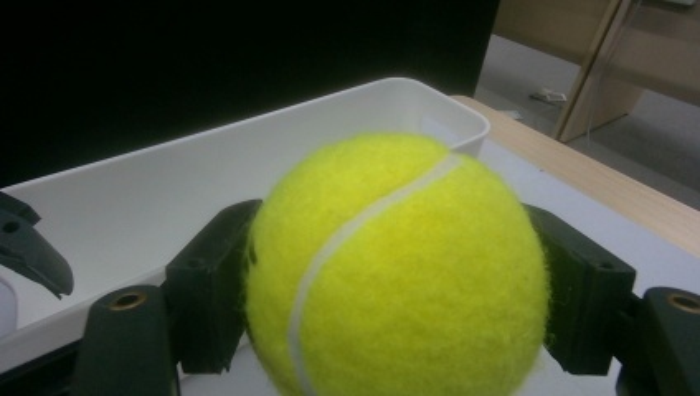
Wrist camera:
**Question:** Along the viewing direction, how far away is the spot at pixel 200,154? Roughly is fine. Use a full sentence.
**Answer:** The spot at pixel 200,154 appears at a camera distance of 22 cm.

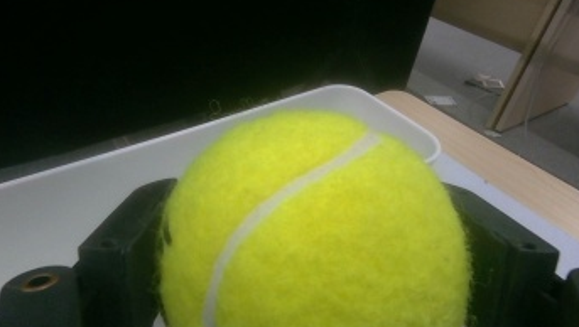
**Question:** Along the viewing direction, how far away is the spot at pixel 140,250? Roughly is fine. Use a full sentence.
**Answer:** The spot at pixel 140,250 appears at a camera distance of 6 cm.

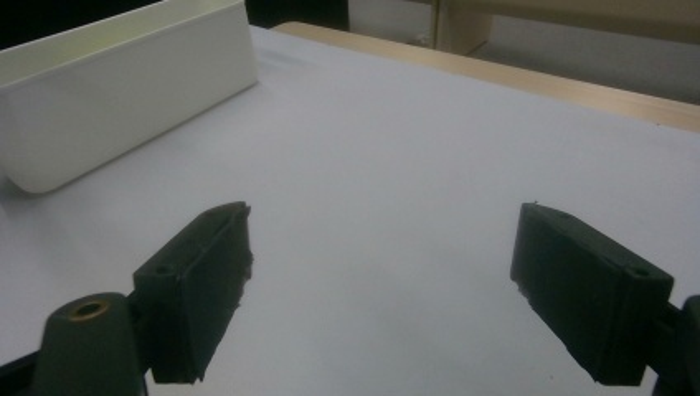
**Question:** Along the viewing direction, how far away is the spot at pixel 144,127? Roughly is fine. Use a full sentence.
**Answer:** The spot at pixel 144,127 appears at a camera distance of 36 cm.

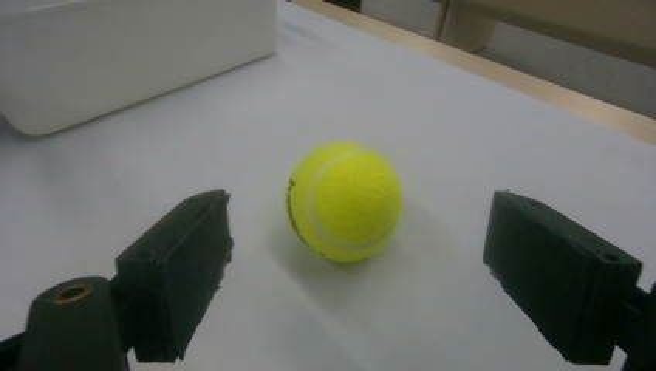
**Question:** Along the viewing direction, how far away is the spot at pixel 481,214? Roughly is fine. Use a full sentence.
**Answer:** The spot at pixel 481,214 appears at a camera distance of 24 cm.

